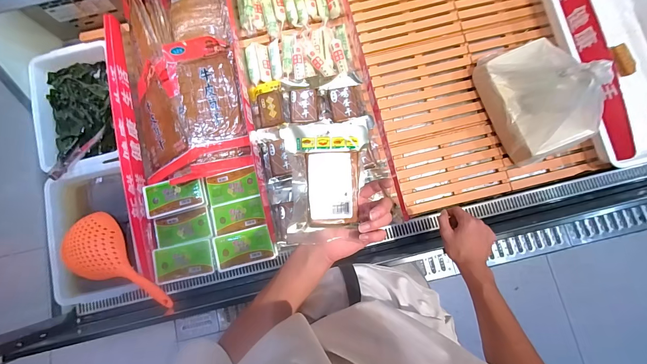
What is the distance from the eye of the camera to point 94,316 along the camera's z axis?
768 mm

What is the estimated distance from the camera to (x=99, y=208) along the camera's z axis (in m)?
0.76

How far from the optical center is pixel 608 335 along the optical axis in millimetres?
1219

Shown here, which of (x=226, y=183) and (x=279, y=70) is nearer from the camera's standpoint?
(x=226, y=183)

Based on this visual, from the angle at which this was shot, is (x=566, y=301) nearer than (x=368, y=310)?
No

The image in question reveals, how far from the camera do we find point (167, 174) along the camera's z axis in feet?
2.50

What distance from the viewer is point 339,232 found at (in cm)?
43.8

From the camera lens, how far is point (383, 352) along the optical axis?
0.28m

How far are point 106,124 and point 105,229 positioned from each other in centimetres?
31.1

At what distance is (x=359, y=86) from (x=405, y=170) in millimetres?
288

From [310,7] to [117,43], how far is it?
22.01 inches

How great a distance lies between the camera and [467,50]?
0.90 meters

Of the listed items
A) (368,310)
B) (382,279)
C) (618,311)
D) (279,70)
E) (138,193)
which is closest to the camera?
(368,310)

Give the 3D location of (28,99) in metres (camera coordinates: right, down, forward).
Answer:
(-0.807, -0.224, 0.786)

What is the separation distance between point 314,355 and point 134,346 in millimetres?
1768

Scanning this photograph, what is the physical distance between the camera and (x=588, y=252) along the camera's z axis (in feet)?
4.19

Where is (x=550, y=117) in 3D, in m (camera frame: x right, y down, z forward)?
(0.562, -0.160, 0.711)

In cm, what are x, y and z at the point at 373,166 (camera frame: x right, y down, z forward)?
(13.8, -4.4, 79.8)

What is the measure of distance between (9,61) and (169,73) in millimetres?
432

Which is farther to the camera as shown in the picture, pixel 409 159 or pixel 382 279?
pixel 409 159

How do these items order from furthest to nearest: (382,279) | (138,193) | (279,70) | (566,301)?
1. (566,301)
2. (279,70)
3. (138,193)
4. (382,279)

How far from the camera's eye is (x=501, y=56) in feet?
2.67

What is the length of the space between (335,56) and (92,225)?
78.8 cm
